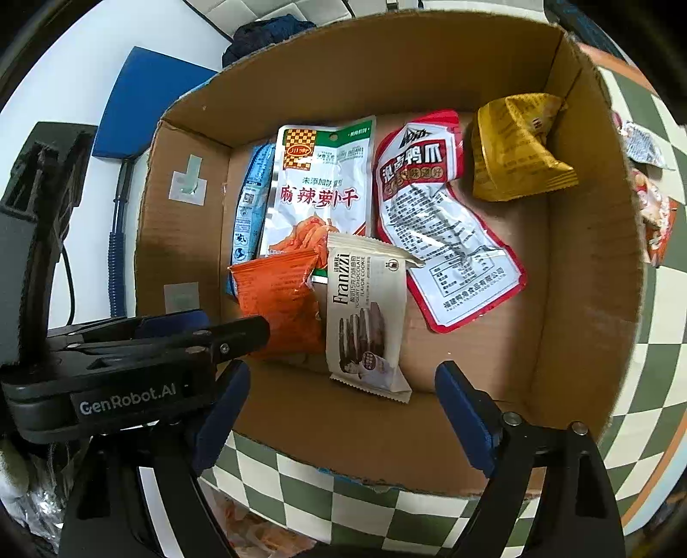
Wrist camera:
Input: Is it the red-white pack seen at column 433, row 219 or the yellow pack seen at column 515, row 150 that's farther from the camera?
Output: The red-white pack
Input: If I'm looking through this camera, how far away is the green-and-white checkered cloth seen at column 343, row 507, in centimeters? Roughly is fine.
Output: 25 centimeters
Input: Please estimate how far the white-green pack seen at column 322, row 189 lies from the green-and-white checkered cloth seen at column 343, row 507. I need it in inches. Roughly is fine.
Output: 14 inches
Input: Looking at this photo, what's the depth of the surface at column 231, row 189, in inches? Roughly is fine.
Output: 10 inches
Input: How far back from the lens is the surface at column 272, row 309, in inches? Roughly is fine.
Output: 8 inches
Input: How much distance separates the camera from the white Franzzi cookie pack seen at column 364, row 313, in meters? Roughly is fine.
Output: 0.18 meters
